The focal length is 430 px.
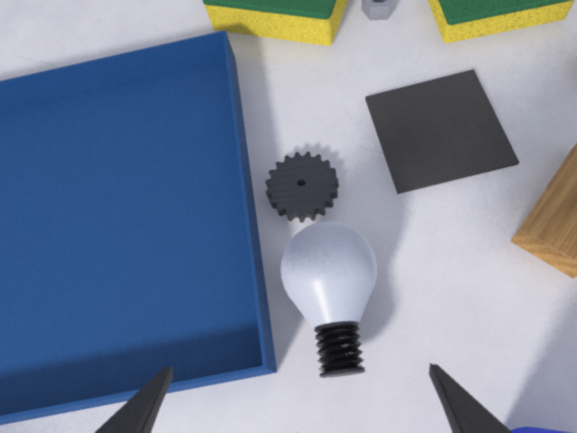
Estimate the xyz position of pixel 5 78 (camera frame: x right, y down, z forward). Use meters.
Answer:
(-0.255, -0.125, 0.400)

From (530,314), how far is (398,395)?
9.2cm

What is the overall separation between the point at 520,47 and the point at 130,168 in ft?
1.037

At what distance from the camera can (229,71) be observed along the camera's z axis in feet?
1.058

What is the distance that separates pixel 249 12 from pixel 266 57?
37mm

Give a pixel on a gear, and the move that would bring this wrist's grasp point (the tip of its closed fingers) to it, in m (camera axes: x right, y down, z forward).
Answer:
(297,196), offset (0.001, -0.076, 0.120)

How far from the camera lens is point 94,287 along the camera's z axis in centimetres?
30.0

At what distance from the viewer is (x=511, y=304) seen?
0.255m

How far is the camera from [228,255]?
29.3 cm

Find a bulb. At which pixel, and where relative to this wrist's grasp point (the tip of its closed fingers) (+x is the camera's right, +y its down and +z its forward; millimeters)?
(331,290), offset (17, -24, 50)

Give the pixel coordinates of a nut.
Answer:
(379, 9)

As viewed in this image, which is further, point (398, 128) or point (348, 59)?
point (348, 59)

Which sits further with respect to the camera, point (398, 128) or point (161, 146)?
point (161, 146)

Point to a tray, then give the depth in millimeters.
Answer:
(89, 237), 316 millimeters

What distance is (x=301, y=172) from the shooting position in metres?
0.302

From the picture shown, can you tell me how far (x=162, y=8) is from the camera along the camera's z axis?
40.6cm

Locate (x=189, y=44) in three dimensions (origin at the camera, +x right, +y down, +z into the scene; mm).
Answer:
(-78, -137, 346)

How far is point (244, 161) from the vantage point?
0.995ft

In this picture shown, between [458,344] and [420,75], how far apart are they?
0.202 m

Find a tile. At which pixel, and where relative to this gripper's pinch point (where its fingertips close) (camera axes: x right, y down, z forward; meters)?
(439, 132), offset (0.103, -0.123, 0.130)

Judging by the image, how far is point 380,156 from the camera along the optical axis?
309 mm
